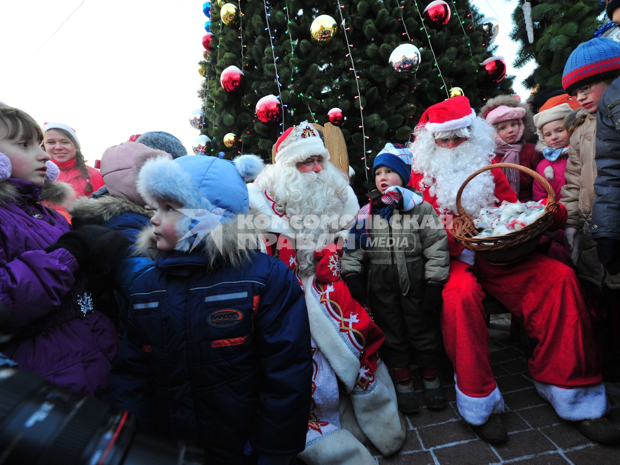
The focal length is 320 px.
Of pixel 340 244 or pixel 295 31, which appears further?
pixel 295 31

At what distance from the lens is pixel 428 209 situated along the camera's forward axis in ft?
8.39

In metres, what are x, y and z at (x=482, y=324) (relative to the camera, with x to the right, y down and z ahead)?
(1.19, 0.64, 2.22)

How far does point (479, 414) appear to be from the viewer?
6.69ft

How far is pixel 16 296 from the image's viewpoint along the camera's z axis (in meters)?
1.19

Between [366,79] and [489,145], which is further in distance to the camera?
[366,79]

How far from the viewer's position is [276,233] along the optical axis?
2624mm

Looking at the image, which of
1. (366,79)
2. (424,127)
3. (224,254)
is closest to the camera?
(224,254)

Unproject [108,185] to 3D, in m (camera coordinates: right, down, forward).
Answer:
(-1.26, -0.29, 2.03)

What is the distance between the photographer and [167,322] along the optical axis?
135 cm

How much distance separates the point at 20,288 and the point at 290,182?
6.09ft

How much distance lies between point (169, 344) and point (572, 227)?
291 centimetres

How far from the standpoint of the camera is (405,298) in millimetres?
2499

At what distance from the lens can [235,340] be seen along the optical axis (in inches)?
52.5

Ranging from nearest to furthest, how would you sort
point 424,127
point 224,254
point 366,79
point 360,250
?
point 224,254
point 360,250
point 424,127
point 366,79

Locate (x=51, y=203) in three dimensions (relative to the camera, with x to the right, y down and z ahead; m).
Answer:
(-1.41, -0.16, 1.78)

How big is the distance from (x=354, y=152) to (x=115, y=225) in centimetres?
283

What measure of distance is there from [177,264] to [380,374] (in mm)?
1701

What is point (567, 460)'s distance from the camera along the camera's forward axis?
1.78 metres

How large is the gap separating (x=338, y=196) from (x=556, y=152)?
2047 mm

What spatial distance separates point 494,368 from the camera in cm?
283

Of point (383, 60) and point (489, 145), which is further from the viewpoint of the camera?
point (383, 60)

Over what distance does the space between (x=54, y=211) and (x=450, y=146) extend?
117 inches
